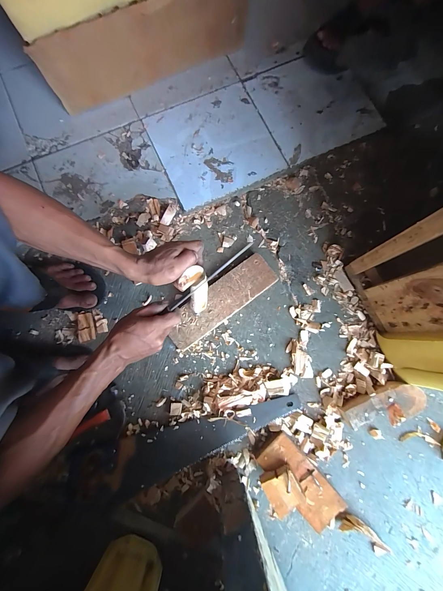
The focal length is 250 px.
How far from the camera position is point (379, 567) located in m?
0.48

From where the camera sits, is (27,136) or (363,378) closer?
(363,378)

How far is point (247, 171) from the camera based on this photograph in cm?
62.8

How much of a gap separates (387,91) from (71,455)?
1.16 m

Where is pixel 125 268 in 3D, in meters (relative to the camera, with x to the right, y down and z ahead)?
(-0.154, -0.044, 0.394)

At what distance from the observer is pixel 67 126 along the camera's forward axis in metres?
0.64

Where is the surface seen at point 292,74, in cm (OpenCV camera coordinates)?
(19.1, -59.7, 66.7)

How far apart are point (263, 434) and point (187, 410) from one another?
0.557 ft

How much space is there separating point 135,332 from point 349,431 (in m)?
0.49

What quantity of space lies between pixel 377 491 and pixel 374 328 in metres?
0.33

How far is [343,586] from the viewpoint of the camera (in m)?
0.48

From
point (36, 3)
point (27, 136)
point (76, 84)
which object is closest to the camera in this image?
point (36, 3)

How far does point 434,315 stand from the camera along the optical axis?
40.7 cm

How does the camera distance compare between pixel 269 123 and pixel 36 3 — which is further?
pixel 269 123

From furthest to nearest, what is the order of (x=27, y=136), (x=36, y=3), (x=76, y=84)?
(x=27, y=136) > (x=76, y=84) > (x=36, y=3)

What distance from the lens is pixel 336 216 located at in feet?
2.03

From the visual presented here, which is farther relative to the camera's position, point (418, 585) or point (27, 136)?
point (27, 136)

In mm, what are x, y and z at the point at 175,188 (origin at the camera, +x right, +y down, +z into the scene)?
(-115, -269, 622)

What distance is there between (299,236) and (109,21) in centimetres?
60.4

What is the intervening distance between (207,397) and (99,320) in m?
0.30

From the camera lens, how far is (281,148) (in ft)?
2.10

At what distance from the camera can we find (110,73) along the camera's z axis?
0.60 m

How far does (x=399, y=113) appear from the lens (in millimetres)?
655
